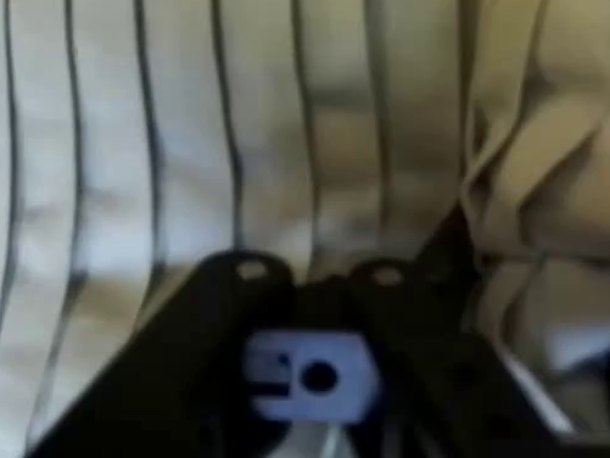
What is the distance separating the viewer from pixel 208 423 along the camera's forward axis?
0.339ft

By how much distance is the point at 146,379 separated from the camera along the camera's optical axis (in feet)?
0.348

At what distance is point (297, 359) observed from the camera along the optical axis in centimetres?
11.2

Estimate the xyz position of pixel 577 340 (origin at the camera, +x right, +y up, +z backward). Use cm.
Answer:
(4.2, -1.7, -13.8)

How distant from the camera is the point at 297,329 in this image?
116 millimetres

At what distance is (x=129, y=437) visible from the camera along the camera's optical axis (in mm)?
96

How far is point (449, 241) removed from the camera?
0.142 meters

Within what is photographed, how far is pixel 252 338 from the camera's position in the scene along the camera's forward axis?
0.377ft

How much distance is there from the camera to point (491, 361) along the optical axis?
4.00 inches

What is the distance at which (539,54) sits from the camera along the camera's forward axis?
141 mm

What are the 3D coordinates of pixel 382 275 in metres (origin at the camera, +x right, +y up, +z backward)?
(0.011, -0.007, -0.129)
